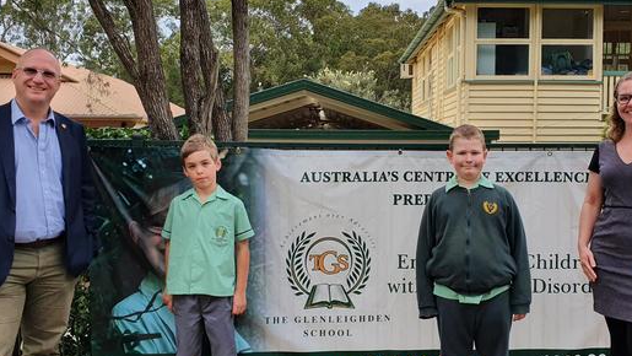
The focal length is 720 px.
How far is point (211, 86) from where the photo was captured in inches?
217

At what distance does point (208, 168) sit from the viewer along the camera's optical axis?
3.91m

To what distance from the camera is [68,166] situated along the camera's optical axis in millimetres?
3700

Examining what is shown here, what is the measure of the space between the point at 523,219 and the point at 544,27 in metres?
11.6

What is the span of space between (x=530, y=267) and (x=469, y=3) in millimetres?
10662

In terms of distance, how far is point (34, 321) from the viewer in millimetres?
3736

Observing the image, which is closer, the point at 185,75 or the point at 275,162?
the point at 275,162

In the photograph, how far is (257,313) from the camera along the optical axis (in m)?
4.48

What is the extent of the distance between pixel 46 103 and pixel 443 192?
6.79 feet

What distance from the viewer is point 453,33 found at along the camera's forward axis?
1622 cm

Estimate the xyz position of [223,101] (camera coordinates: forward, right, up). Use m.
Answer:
(6.00, -0.76, 0.64)

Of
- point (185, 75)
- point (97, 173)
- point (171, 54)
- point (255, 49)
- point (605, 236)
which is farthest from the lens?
point (255, 49)

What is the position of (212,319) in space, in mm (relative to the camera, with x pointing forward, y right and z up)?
(3966, -567, -781)

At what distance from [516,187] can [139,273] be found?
2.41 m

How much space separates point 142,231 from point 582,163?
9.14 feet

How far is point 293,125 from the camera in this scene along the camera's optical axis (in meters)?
12.2

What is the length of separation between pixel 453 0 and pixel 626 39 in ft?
22.9

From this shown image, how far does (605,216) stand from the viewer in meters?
3.58

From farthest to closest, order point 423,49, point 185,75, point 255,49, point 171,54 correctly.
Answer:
point 255,49
point 171,54
point 423,49
point 185,75

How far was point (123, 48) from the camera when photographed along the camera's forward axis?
535 centimetres

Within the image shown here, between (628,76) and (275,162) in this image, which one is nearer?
(628,76)

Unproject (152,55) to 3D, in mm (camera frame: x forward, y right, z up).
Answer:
(5222, -1175, 880)

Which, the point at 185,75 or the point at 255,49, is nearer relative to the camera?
the point at 185,75
